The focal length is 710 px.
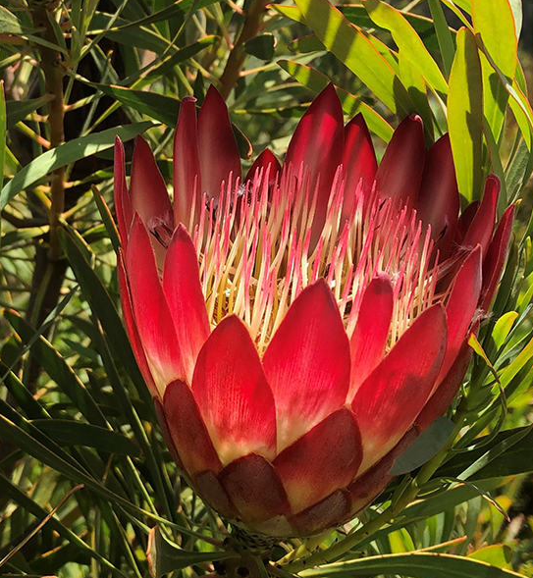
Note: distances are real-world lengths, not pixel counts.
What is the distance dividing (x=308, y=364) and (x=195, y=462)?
6 cm

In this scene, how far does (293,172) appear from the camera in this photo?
388mm

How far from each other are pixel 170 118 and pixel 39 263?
184mm

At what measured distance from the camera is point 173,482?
20.6 inches

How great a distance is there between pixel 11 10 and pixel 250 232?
0.19 meters

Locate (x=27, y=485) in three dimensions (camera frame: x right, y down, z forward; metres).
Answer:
(-0.21, 0.17, 0.62)

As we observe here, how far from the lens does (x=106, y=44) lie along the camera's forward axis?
0.56 metres

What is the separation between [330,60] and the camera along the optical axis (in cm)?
71

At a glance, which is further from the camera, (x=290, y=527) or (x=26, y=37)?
(x=26, y=37)

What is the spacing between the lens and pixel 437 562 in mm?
325

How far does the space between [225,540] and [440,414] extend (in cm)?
14

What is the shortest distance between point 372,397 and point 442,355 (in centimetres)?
3

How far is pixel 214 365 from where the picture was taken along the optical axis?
0.25 metres

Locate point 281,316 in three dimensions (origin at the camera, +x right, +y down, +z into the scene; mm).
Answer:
(7, 13, 326)

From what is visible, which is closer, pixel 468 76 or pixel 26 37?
pixel 468 76

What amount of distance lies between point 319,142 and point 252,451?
0.65 ft

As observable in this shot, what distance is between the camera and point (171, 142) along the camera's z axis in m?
0.53

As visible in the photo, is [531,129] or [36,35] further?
[36,35]

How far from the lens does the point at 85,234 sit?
540 millimetres

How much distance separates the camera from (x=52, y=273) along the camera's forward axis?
0.51 m

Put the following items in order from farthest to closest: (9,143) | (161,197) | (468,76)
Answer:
1. (9,143)
2. (161,197)
3. (468,76)

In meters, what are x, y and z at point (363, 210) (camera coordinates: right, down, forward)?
(0.06, -0.04, 0.41)

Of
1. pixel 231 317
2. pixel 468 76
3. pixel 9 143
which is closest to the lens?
pixel 231 317
